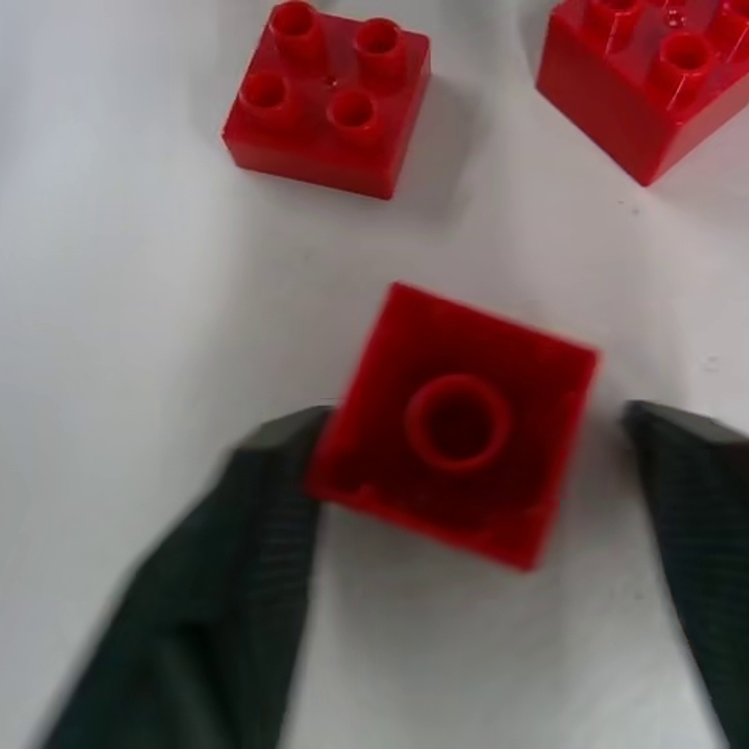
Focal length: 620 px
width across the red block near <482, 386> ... 3.3 centimetres
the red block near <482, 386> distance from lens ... 9.0 centimetres
